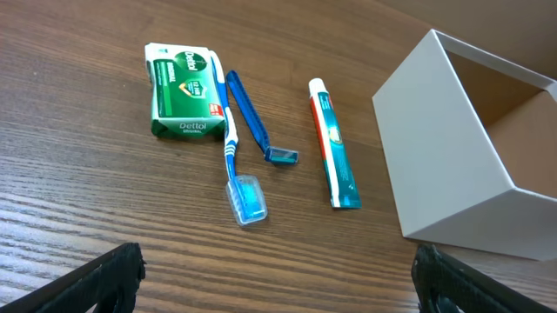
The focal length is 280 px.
farther from lens, the spot at column 13, row 219 or the spot at column 235, row 73 ... the spot at column 235, row 73
farthest of the spot at column 385, row 212 and the spot at column 490, row 90 ... the spot at column 490, row 90
the spot at column 292, row 16 distance from the spot at column 66, row 23 ... 27.3 cm
the spot at column 251, row 20 distance from viewpoint ... 36.3 cm
depth to the spot at column 292, row 16 ... 40.5 cm
the spot at column 66, row 23 z-depth ... 25.6 cm
